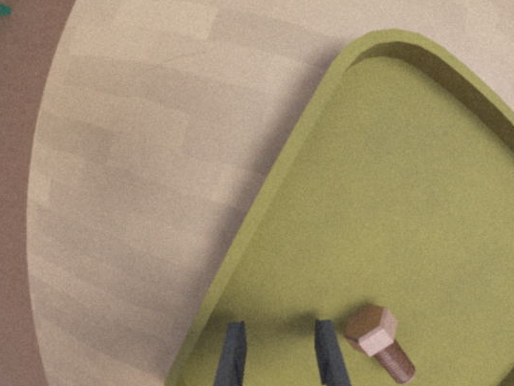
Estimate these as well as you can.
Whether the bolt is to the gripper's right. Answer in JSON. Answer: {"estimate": true}
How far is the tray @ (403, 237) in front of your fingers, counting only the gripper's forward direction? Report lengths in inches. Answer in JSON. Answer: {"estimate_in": 0.3}
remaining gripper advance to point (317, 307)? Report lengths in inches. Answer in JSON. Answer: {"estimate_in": 0.4}
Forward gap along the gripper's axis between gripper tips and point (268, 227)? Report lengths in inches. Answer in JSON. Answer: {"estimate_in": 0.4}
